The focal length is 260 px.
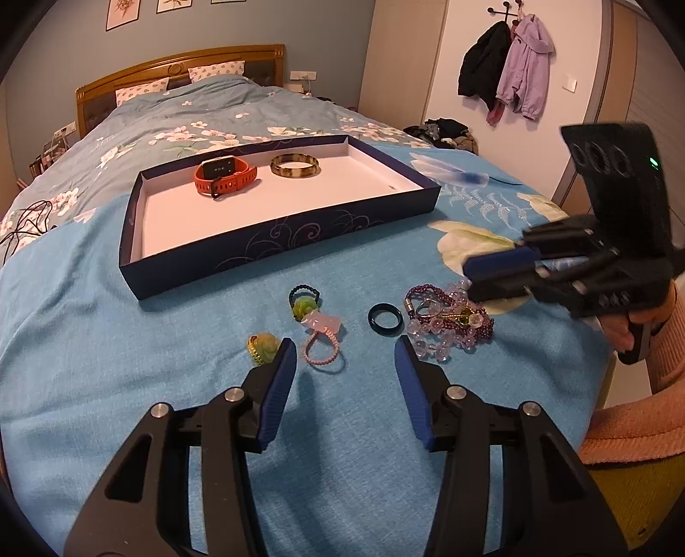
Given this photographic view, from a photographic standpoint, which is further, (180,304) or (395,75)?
(395,75)

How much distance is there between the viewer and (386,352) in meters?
0.15

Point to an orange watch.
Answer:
[225, 176]

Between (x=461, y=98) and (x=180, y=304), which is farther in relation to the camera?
(x=461, y=98)

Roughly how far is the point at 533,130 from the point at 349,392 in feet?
5.71

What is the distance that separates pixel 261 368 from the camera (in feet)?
0.31

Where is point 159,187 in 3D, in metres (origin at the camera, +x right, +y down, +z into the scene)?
(-0.221, -0.105, 0.243)

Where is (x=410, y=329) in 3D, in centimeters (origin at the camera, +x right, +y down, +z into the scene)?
(4.1, 3.4, 16.1)

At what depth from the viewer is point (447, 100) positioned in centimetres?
151.6

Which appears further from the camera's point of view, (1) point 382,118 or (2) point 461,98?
(1) point 382,118

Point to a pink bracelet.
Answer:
(323, 339)

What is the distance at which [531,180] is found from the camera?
4.067ft

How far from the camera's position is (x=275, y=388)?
0.276 ft

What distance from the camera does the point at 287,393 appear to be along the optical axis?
9.7cm

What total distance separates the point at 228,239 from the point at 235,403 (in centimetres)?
11.8

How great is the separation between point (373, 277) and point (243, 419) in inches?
5.48

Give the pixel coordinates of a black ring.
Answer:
[385, 322]

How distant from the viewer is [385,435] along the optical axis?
0.367 feet

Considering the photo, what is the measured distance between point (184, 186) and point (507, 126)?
176.3cm

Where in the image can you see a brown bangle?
[296, 166]

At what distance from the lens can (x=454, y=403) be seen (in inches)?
2.76

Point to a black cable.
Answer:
(26, 223)

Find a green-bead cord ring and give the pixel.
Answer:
(305,302)
